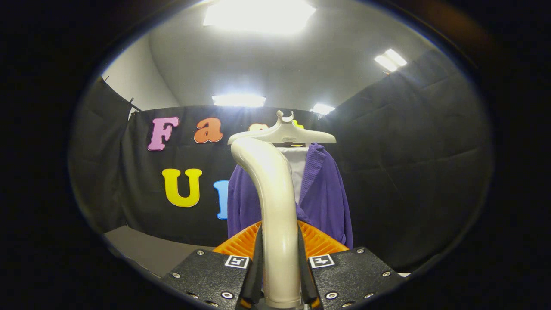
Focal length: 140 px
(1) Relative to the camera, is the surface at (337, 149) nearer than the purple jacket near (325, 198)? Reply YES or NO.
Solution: NO.
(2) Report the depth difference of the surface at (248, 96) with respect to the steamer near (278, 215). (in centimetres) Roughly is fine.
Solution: 256
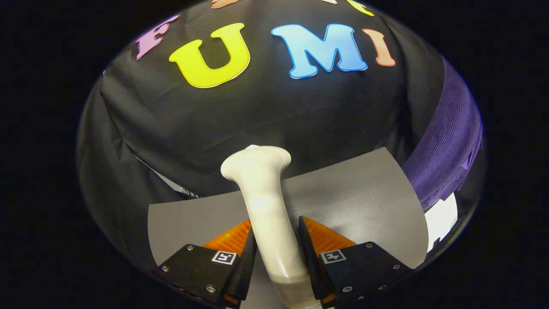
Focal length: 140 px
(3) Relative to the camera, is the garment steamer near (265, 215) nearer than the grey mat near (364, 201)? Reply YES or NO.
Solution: YES.
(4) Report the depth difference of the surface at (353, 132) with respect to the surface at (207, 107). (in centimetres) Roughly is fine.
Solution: 22
